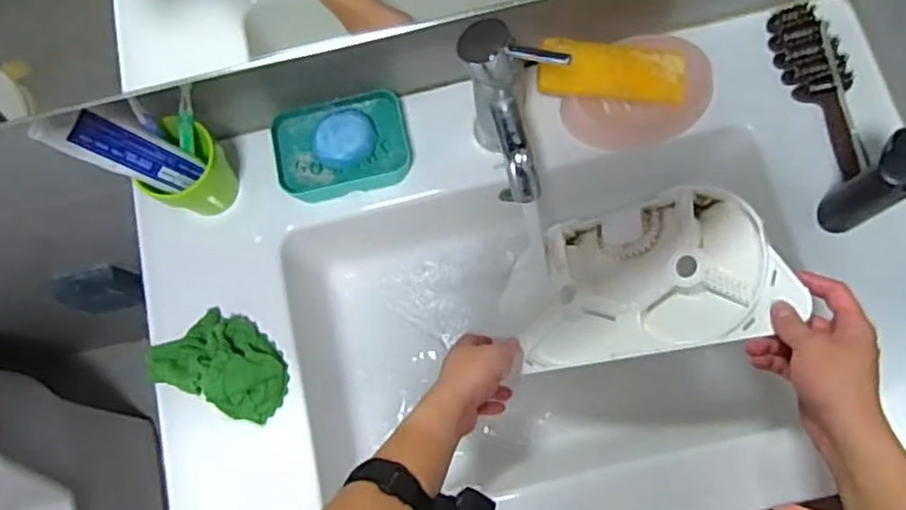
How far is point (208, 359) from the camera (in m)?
0.671
